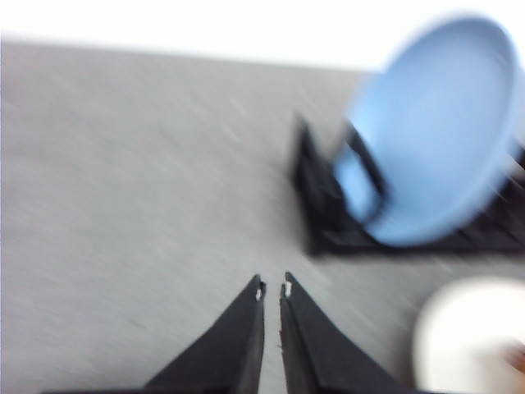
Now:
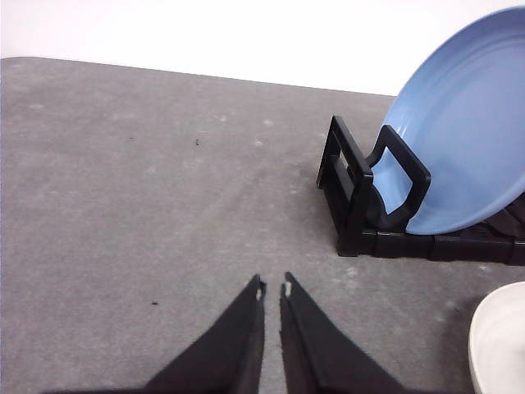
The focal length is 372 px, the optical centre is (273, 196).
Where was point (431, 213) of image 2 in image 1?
[394, 213]
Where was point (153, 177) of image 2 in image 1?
[125, 182]
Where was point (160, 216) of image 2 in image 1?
[135, 227]
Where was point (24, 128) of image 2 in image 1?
out of view
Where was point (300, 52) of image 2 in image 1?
[269, 27]
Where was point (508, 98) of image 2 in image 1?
[465, 108]
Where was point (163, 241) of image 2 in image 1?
[140, 255]
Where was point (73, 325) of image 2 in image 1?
[61, 352]
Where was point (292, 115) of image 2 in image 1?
[262, 98]
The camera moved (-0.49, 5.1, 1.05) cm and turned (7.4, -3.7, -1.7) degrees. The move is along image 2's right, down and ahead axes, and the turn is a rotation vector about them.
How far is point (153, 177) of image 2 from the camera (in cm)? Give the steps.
Same point in image 1: (125, 182)
Lens distortion: small
Without the rotation = (125, 182) rotated by (-7.4, 3.7, 1.7) degrees = (152, 226)
Disparity in y = 226 − 177 = 49 px
Pixels from centre = 226 − 196 = 30 px
Depth = (focal length × move down − pixels from centre × move ahead) / disparity = (372 × 5.1 − 30 × 1.05) / 49 = (1897.2 − 31.5) / 49 = 1865.7 / 49 = 38.1 cm
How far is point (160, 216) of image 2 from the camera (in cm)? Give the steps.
Same point in image 1: (135, 227)
Lens distortion: small
Without the rotation = (135, 227) rotated by (-7.4, 3.7, 1.7) degrees = (158, 271)
Disparity in y = 271 − 216 = 55 px
Pixels from centre = 271 − 196 = 75 px
Depth = (focal length × move down − pixels from centre × move ahead) / disparity = (372 × 5.1 − 75 × 1.05) / 55 = (1897.2 − 78.75) / 55 = 1818.45 / 55 = 33.1 cm
